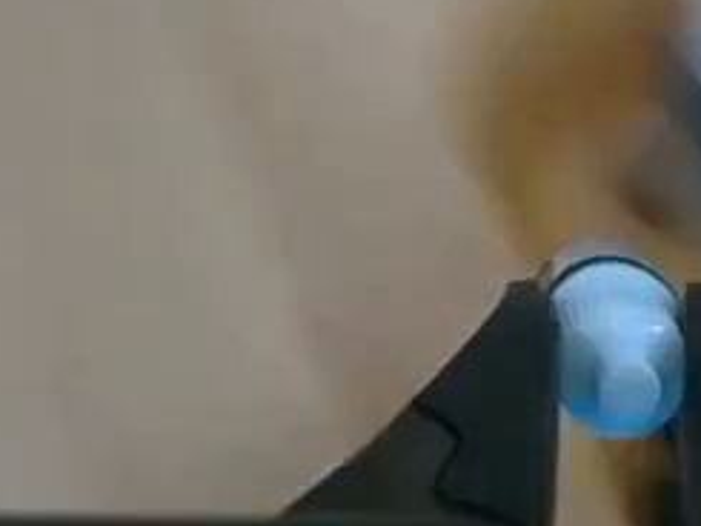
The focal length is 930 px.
deeper object, the small bottle at column 610, row 350 vs pixel column 250, row 327: pixel column 250, row 327
depth of pixel column 373, row 227 (cm): 23.5
range to pixel column 393, row 387 (cm): 22.9
true distance pixel column 373, row 227 to pixel column 393, row 387 (cm): 3.9
pixel column 250, row 327–the small bottle at column 610, row 350 distance (cm): 15.2
depth reading for pixel column 216, row 238 (cm): 24.0
